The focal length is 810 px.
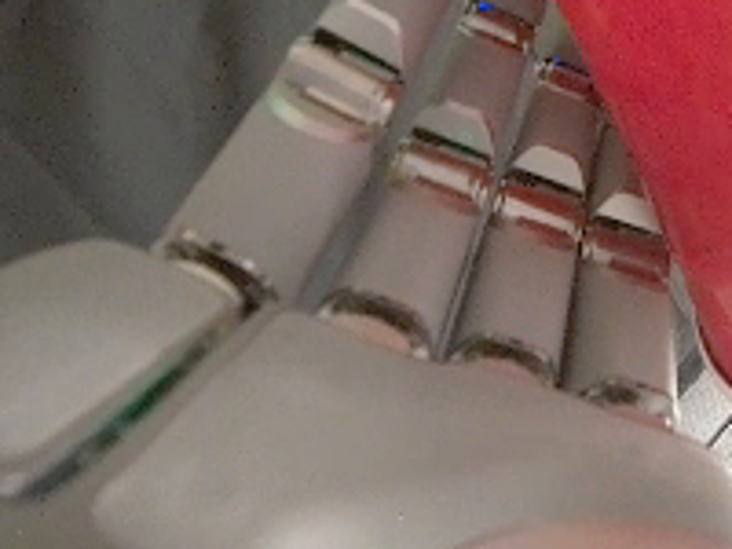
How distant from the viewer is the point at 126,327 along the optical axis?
77 millimetres

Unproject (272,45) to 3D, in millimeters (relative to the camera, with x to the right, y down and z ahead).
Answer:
(-74, -183, 728)

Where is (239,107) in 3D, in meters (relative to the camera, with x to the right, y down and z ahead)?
(-0.099, -0.133, 0.734)

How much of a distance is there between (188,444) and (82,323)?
1.4cm

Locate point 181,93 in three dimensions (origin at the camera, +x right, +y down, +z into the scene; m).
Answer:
(-0.141, -0.140, 0.719)

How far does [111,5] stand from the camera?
2.267 feet

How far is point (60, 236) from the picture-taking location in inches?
28.55

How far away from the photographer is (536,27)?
0.423ft

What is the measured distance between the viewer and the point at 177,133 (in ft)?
2.383

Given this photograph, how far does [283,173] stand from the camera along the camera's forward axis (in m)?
0.101

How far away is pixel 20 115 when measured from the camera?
2.285ft

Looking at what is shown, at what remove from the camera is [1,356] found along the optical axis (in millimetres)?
72

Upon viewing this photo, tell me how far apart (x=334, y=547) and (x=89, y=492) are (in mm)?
17

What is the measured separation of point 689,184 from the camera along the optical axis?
0.107 meters
